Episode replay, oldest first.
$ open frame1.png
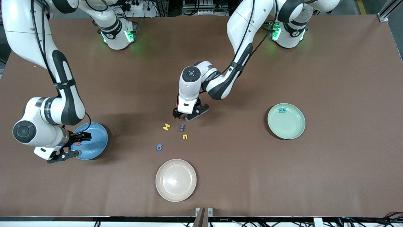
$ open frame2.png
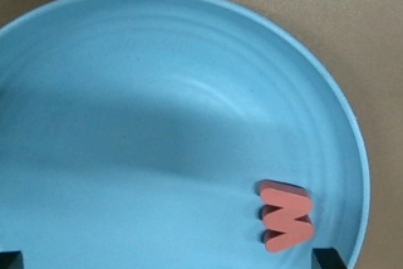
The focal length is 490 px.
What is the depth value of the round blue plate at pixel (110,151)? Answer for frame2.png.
That's 0.225 m.
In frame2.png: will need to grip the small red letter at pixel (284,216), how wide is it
The small red letter at pixel (284,216): about 0.023 m.
